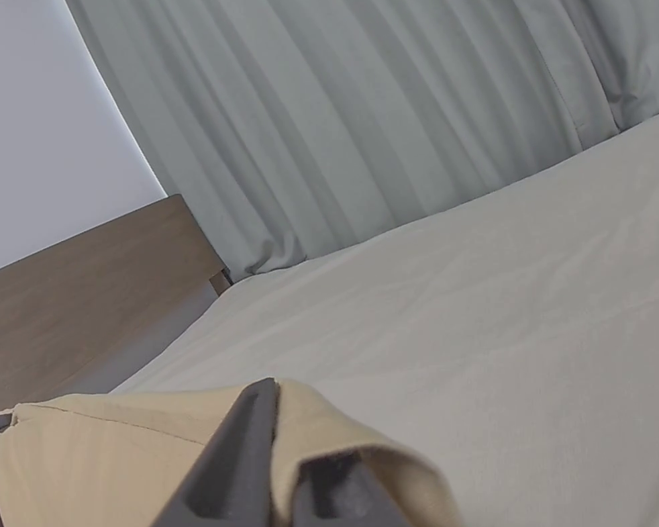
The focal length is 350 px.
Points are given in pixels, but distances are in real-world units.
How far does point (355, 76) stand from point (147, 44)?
86.7cm

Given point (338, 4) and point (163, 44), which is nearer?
point (338, 4)

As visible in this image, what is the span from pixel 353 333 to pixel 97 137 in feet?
4.286

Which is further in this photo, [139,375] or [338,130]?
[338,130]

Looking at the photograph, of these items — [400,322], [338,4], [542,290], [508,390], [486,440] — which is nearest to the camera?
[486,440]

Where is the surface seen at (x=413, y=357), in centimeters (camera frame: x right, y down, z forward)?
(12.1, 13.7, 50.6)

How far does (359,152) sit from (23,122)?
127.0 centimetres

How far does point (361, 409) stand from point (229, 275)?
1144 mm

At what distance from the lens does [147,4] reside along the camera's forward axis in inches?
40.40

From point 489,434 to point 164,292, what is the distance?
1177 millimetres

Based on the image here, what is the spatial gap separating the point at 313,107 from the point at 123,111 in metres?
0.884

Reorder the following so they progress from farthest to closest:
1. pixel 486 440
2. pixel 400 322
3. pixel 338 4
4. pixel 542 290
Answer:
pixel 338 4 > pixel 400 322 > pixel 542 290 > pixel 486 440

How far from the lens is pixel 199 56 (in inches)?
41.67

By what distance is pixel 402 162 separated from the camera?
1.038 metres

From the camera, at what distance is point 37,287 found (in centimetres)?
84.6

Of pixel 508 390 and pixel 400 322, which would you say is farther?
pixel 400 322

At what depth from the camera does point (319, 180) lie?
1186mm

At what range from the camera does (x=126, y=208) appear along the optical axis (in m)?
1.248

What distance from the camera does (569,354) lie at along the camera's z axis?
352mm

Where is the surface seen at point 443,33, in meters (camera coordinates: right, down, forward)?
(0.341, -0.621, 0.828)

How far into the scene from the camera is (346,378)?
0.539 m

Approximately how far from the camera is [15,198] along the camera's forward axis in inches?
34.81

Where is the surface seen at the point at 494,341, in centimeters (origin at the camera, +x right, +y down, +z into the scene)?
(21.5, 10.5, 44.4)
